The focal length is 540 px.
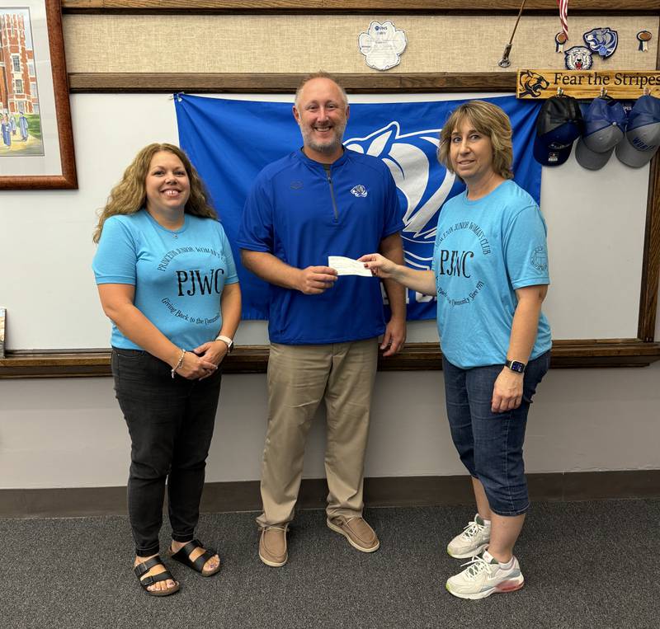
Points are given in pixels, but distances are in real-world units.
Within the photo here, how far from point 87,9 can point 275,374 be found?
1.60m

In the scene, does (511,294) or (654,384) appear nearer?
(511,294)

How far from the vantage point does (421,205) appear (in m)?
2.30

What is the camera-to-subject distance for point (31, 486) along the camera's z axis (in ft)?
8.14

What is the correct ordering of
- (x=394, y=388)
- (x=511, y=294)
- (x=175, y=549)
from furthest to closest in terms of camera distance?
(x=394, y=388), (x=175, y=549), (x=511, y=294)

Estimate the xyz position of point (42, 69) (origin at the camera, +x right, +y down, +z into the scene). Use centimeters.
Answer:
(-112, -95, 210)

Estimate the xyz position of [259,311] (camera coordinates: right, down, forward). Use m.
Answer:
(-0.30, -0.01, 2.33)

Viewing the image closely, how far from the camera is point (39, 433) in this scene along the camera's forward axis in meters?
2.44

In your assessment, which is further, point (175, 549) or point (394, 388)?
point (394, 388)

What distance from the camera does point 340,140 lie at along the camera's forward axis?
2.00m

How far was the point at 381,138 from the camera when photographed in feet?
7.34

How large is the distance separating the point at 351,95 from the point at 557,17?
0.90 meters

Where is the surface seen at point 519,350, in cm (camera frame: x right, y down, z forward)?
(60, 12, 171)

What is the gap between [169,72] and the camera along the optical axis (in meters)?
2.16

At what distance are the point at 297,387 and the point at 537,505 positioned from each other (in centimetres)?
135

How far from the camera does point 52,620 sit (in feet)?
6.07

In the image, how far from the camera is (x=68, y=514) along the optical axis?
2.49 metres

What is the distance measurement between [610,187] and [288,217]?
4.68 feet

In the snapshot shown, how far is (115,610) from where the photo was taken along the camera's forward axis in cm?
189

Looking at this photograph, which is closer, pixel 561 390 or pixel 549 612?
pixel 549 612

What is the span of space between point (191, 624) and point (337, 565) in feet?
1.91

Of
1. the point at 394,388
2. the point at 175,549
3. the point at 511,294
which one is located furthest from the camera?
the point at 394,388

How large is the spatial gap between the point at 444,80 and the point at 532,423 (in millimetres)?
1602
